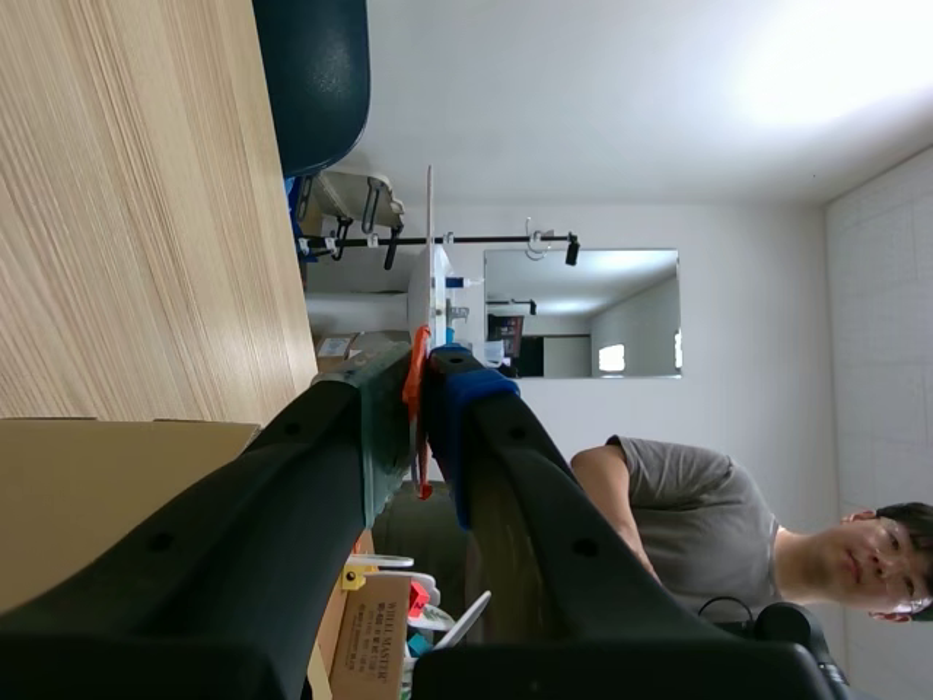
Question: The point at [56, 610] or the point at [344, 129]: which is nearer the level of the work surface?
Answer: the point at [344, 129]

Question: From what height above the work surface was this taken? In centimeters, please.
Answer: 18.6 centimeters

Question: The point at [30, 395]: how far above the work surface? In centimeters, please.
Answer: 0.0 centimeters

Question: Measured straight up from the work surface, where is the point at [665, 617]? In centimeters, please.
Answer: 20.3 centimeters

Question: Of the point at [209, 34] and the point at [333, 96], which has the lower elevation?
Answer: the point at [209, 34]

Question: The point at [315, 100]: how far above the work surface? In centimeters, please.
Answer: 2.6 centimeters

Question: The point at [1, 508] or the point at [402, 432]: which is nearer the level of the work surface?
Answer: the point at [1, 508]

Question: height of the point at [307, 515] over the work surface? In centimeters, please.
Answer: 15.9 centimeters

